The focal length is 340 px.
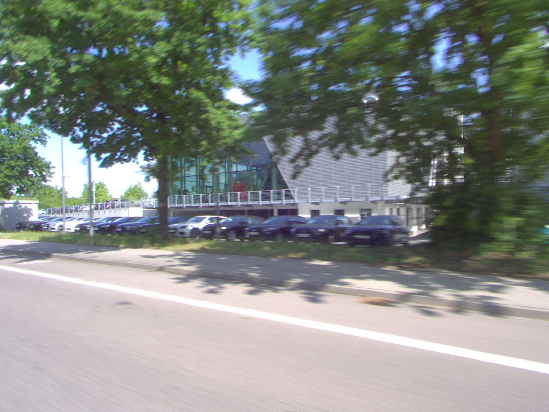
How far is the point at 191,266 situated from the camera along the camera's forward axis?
954 centimetres

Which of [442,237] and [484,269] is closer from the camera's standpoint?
[484,269]

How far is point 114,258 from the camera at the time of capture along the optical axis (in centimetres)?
1163

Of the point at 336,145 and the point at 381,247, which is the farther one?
the point at 381,247

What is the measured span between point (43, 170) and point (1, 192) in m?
4.67

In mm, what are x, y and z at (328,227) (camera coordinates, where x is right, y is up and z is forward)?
(2344, -892, 14538)

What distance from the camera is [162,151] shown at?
13215 millimetres

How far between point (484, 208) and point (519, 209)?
792 mm

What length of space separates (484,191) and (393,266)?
2.79 metres

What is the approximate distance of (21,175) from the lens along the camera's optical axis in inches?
990

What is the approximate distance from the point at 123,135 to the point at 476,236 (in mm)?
17069

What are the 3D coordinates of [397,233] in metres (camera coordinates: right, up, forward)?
(5.01, -1.07, 13.45)

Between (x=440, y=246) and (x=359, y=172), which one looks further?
(x=359, y=172)

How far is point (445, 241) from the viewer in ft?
29.5

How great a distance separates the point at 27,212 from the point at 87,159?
66.2 feet

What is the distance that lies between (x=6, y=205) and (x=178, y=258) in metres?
29.2

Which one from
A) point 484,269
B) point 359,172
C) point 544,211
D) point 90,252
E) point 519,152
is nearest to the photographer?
point 484,269

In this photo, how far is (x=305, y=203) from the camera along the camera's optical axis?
3252 cm

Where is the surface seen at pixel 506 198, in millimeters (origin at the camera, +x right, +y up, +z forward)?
(5230, 161, 7343)

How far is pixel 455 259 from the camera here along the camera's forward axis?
8122mm

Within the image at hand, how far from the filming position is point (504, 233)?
7.50 meters

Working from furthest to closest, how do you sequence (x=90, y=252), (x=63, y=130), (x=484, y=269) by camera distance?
(x=63, y=130) > (x=90, y=252) > (x=484, y=269)

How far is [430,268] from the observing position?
7.96 meters
